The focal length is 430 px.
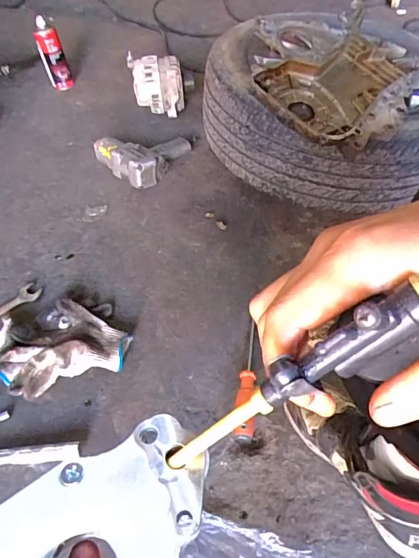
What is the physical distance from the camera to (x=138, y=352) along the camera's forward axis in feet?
2.327

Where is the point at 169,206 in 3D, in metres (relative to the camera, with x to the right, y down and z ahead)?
(-0.086, -0.156, 0.927)

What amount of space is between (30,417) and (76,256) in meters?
0.323

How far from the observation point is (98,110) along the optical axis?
1167mm

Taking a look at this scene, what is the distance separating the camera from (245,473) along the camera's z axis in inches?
24.70

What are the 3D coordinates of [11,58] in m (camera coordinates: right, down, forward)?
(-0.610, -0.682, 1.327)

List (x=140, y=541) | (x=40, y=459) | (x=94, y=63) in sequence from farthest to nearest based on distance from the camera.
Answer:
(x=94, y=63)
(x=40, y=459)
(x=140, y=541)

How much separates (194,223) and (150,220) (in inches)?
3.70

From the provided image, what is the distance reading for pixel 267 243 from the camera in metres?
0.939

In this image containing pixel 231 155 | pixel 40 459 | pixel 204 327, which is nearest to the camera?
pixel 40 459

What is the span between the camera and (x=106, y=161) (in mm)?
967

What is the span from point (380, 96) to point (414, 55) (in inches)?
16.47

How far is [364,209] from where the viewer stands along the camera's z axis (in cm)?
93.8

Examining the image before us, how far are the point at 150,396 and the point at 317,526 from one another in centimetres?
29.7

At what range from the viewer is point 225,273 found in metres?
0.859

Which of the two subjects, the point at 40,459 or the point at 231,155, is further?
the point at 231,155

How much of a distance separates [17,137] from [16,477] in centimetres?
84.3

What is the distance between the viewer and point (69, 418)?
2.071 feet

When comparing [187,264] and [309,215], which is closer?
[187,264]

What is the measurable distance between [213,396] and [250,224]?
413 millimetres

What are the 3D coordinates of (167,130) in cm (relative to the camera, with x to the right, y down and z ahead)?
(-11.1, -39.2, 113.3)

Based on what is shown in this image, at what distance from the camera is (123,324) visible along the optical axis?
2.378 ft

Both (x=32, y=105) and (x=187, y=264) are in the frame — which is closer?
(x=187, y=264)
